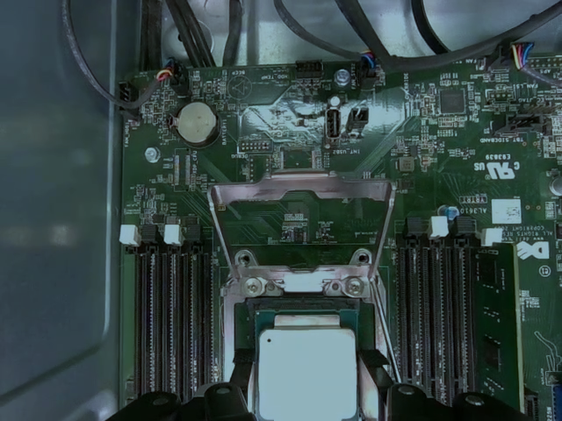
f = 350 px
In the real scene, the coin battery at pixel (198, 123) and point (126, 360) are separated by 12.0cm, point to point.
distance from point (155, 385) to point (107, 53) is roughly 16.2cm
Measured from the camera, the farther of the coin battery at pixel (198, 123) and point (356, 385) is the coin battery at pixel (198, 123).
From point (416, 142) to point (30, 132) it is 15.9cm.
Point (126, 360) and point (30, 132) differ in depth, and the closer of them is point (30, 132).
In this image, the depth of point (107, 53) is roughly 16.6cm.
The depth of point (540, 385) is 15.5cm.
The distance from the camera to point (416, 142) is 16.5cm.
